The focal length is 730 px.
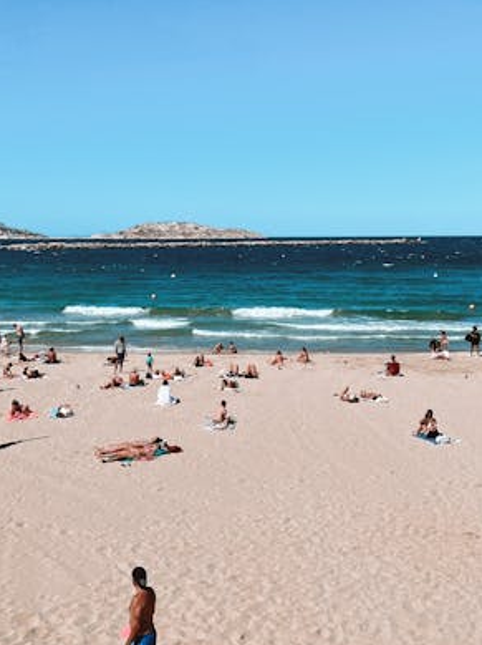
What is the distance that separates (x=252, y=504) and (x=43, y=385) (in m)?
14.2

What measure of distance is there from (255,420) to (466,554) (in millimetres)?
9605

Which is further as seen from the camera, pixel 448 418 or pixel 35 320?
pixel 35 320

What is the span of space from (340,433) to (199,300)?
40.7 m

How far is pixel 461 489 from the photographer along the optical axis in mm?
14340

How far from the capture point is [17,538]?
11926 mm

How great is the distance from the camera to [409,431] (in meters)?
18.9

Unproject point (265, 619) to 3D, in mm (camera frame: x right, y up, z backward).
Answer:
(303, -3596, -9266)

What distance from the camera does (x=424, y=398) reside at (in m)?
23.3

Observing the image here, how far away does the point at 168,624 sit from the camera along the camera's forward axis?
9083mm

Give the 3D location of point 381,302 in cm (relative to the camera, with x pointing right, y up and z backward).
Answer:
(1099, 157, -5721)

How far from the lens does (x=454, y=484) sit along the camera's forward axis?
48.1 ft

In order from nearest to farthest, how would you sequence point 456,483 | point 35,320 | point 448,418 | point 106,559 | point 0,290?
point 106,559 < point 456,483 < point 448,418 < point 35,320 < point 0,290

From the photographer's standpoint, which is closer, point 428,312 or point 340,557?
point 340,557

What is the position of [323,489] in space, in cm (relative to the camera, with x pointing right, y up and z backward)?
(159, -320, -1442)

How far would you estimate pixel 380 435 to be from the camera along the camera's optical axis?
18.6m

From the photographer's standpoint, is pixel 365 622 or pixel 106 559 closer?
pixel 365 622

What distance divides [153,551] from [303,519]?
9.13 feet

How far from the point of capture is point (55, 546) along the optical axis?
37.9ft

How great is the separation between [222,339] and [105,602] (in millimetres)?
30393

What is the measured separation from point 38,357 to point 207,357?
24.1ft

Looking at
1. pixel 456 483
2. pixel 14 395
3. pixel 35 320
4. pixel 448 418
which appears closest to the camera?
pixel 456 483

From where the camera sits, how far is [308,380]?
26.5 metres
